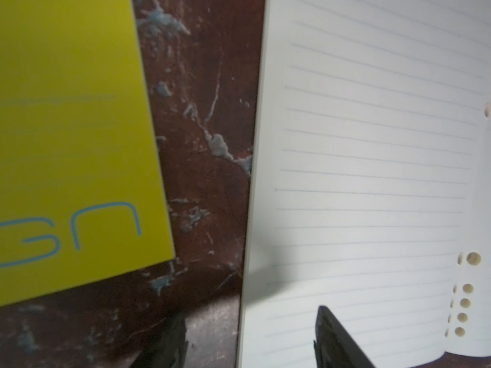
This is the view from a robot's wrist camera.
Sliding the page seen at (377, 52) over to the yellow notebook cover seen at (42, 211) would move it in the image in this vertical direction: down.
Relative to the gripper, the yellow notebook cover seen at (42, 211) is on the left.
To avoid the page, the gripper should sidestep left.
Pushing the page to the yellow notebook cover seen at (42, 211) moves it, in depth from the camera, closer
